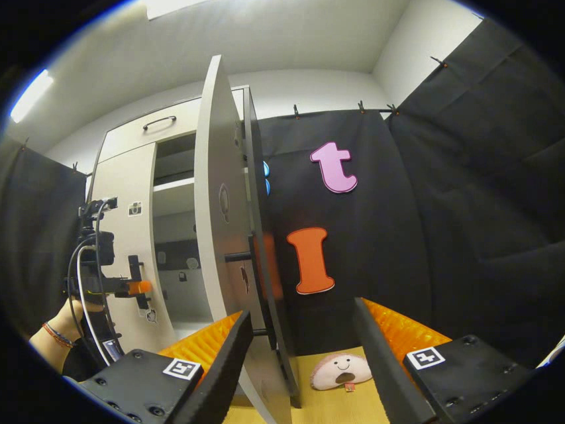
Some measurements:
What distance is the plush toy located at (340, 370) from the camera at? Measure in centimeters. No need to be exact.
21 cm
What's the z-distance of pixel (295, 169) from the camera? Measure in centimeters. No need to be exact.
49 cm
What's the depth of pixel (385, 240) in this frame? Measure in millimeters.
424 mm
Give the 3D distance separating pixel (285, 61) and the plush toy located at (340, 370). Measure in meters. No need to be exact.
1.78 m
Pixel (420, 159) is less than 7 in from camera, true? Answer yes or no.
no
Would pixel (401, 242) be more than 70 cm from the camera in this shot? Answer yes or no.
no
